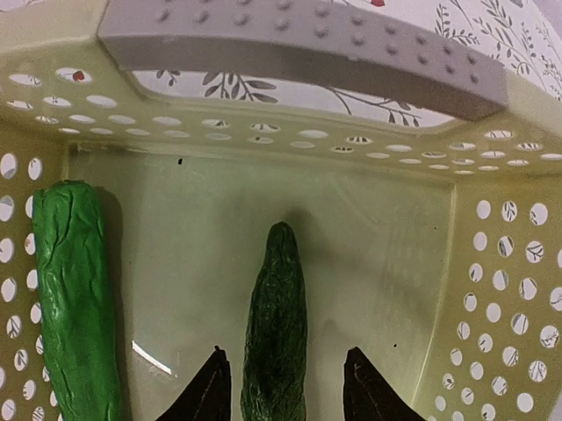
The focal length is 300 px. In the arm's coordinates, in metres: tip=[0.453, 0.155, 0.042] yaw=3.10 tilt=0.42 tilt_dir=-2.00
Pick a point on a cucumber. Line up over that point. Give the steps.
Cucumber: pixel (277, 331)
Spot straight below the gripper: (282, 349)
Offset right in the picture ~ -0.001 m
Offset up in the picture ~ 0.007 m
Picture right, in the arm's axes = (cos(yaw), sin(yaw)) = (cos(3.10), sin(3.10)) = (-0.999, 0.042)
Picture up, in the arm's axes = (-sin(yaw), cos(yaw)) = (-0.042, -0.999)
Move = offset right * picture right + offset up * picture up = -0.001 * (-0.999, 0.042) + 0.007 * (-0.042, -0.999) = (0.001, -0.007) m
Goal = tip + move = (0.453, 0.155) + (0.001, -0.007) = (0.454, 0.148) m
Distance to move = sqrt(0.001**2 + (-0.007)**2) = 0.007 m
Lined up already (within 0.02 m)? 0.007 < 0.02, so yes
